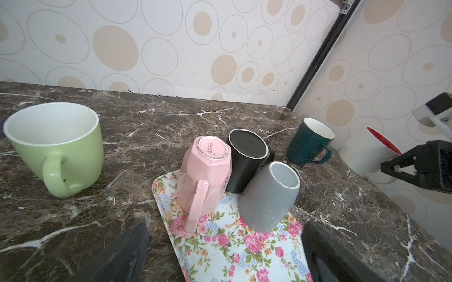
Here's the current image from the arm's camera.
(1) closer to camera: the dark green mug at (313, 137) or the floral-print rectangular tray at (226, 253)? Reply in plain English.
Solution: The floral-print rectangular tray is closer to the camera.
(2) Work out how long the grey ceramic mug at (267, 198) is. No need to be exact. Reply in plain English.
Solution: My estimate is 118 mm.
